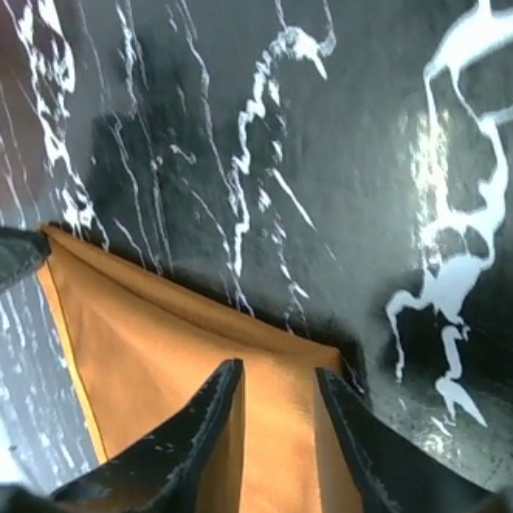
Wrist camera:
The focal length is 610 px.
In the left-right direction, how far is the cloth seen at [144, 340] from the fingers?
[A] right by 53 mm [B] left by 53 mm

[B]

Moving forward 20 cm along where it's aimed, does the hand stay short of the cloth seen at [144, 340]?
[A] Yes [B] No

[B]

